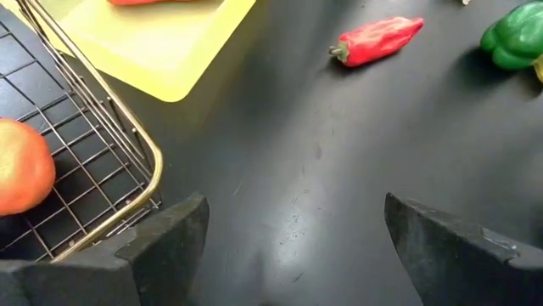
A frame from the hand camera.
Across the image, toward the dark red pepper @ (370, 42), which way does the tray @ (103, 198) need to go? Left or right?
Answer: right
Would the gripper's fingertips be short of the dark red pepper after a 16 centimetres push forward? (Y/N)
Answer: Y
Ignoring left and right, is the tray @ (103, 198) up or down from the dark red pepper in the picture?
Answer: down
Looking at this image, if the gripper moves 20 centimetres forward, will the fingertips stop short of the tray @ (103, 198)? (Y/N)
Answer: N
